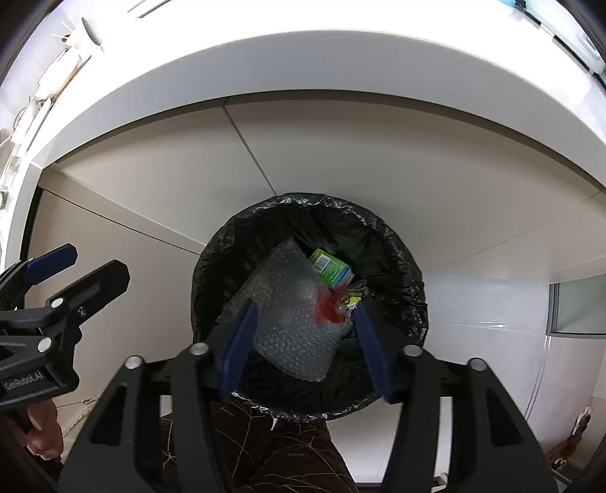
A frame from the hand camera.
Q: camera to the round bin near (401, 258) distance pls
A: ~24.9cm
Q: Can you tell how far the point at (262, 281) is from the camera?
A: ~35.5cm
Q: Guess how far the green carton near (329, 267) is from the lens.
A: ~41.6cm
